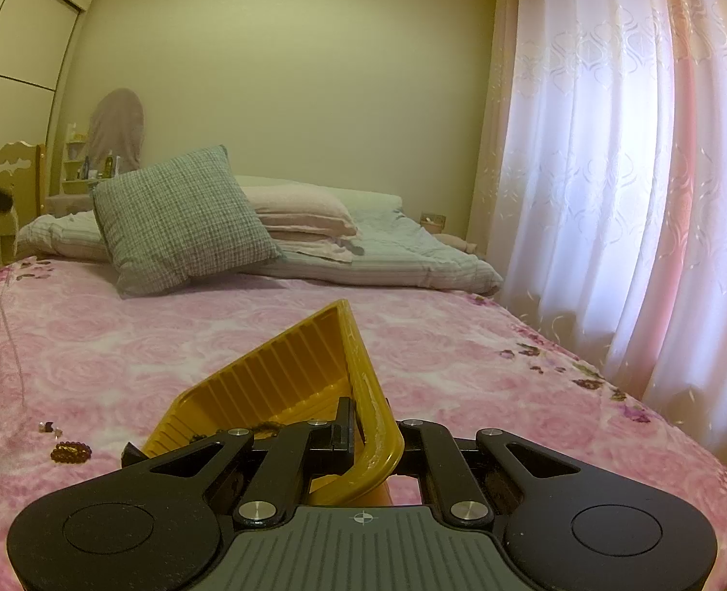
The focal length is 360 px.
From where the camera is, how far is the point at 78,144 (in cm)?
163.2

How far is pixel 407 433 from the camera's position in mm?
94

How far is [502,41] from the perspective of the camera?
1778 millimetres

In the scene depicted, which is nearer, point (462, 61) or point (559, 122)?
point (559, 122)

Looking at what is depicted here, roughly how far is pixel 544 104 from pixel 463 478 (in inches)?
78.28

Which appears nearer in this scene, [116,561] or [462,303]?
[116,561]

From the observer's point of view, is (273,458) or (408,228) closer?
(273,458)

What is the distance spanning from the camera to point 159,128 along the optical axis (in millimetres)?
1783

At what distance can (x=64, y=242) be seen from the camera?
806 millimetres

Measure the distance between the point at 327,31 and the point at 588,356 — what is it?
2269 millimetres

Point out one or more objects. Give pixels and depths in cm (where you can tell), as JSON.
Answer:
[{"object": "fine strand", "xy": [11, 333]}, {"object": "curtain", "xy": [605, 178], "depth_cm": 117.3}, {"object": "yellow tray", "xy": [286, 372], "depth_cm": 33.7}, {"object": "cushion", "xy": [180, 222], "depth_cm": 72.8}, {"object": "bedspread", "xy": [169, 352], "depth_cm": 48.0}]

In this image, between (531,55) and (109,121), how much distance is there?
2554 millimetres

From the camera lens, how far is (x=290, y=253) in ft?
3.10

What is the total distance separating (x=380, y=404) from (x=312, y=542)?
0.209 feet

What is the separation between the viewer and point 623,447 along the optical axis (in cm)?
34.7

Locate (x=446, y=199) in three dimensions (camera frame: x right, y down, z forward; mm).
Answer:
(549, -643, 2297)

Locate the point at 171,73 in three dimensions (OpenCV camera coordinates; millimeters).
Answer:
(-1173, -1396, 1691)

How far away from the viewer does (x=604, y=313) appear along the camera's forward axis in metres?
1.16
